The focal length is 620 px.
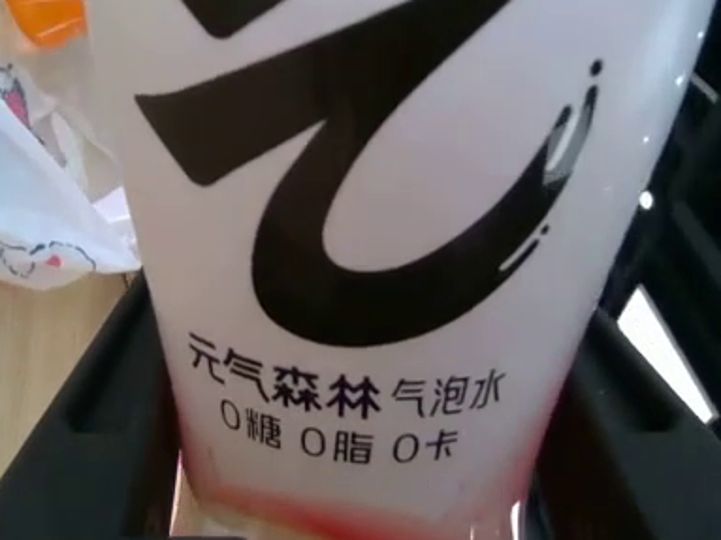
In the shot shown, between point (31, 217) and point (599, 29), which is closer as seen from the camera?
point (599, 29)

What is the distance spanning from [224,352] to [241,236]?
17 millimetres

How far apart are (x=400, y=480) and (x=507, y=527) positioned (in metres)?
0.025

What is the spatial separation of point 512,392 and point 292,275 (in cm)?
3.3

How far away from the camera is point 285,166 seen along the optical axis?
0.192ft

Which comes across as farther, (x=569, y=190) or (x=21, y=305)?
(x=21, y=305)

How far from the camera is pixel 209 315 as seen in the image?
0.070 meters

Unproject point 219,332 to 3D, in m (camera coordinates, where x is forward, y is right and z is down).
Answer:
(0.071, -0.017, 0.007)

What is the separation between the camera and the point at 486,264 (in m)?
0.066

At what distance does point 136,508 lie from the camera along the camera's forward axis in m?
0.070

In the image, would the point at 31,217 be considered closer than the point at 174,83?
No

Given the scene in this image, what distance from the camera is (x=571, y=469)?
0.292 ft

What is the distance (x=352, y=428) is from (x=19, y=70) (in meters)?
0.371

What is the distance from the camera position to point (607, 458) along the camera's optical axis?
3.12 inches

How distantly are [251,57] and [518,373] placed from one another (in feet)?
0.159

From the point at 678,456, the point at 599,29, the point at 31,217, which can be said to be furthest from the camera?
the point at 31,217

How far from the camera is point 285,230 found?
0.062 metres

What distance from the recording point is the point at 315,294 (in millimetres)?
65

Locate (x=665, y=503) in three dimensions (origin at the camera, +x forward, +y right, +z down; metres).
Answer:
(0.073, 0.034, 0.026)

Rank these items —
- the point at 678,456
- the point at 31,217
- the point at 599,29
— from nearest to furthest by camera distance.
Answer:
the point at 599,29
the point at 678,456
the point at 31,217

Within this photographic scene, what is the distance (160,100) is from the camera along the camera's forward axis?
0.057 m

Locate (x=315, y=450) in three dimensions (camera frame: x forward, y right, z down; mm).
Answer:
(78, -6, 23)

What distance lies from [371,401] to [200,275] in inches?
0.98
